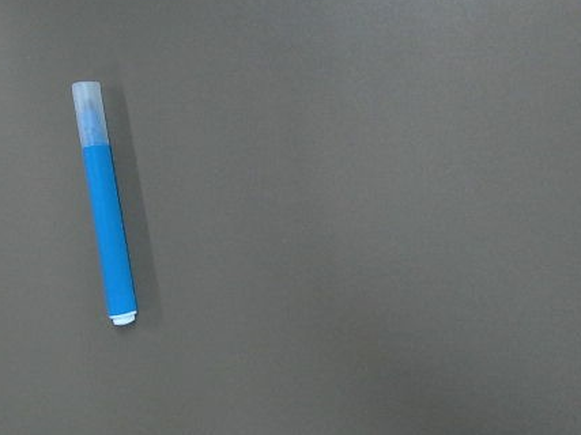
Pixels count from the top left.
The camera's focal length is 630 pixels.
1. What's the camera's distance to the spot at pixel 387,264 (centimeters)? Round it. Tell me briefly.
Estimated at 33 centimeters.
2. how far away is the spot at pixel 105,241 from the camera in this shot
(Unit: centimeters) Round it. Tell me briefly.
Approximately 34 centimeters.
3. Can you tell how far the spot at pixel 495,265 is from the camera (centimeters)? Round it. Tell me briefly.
32 centimeters.
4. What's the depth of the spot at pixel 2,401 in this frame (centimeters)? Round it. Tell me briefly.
Close to 36 centimeters.
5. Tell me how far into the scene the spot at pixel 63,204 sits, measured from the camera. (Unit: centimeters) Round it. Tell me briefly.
The camera is 35 centimeters from the spot at pixel 63,204.
